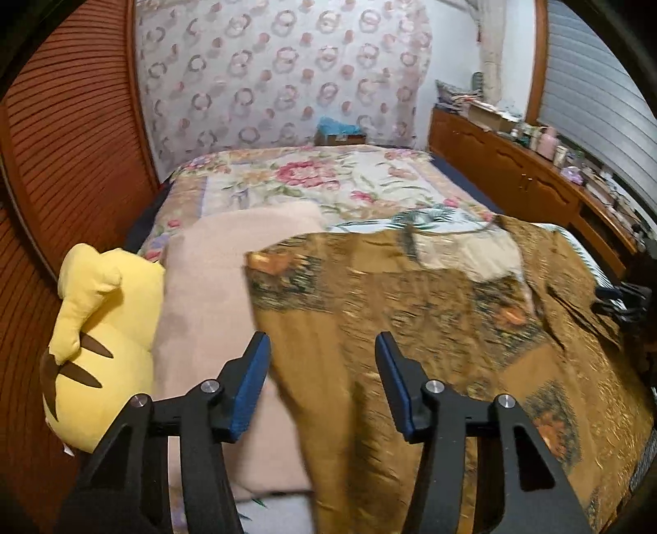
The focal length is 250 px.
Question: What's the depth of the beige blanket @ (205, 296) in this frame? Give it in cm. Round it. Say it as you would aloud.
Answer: Seventeen centimetres.

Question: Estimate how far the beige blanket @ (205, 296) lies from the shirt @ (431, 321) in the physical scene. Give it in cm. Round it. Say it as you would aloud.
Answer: Seventeen centimetres.

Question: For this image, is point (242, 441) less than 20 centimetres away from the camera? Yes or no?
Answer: Yes.

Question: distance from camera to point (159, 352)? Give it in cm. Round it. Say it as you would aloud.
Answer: Fifteen centimetres.

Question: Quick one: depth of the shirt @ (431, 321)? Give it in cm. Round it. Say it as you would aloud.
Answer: Nineteen centimetres.

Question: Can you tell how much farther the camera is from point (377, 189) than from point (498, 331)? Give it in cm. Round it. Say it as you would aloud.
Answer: Seventy-three centimetres.

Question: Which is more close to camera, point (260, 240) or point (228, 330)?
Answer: Point (228, 330).

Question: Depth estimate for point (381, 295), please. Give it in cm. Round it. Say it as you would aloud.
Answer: Twenty centimetres.

